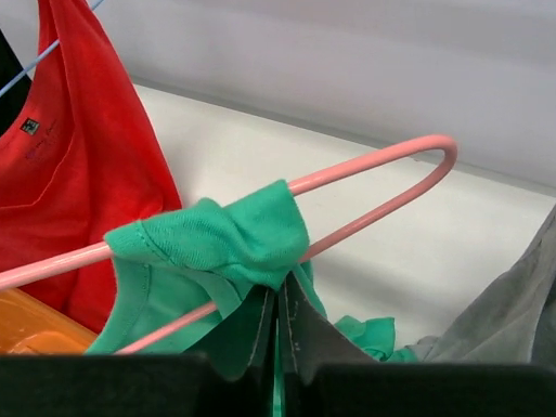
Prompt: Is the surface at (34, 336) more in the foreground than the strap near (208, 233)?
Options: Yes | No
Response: No

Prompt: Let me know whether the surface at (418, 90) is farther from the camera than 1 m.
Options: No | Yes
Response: No

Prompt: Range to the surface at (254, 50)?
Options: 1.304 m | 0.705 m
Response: 0.705 m

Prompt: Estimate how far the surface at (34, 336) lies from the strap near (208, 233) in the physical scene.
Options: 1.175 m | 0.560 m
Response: 0.560 m

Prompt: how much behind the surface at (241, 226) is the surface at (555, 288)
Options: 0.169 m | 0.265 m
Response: 0.169 m

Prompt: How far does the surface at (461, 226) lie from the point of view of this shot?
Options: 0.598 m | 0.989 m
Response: 0.598 m

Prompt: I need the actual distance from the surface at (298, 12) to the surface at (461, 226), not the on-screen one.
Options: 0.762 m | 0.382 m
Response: 0.382 m

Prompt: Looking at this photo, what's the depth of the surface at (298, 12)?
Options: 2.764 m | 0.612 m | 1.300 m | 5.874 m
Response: 0.612 m

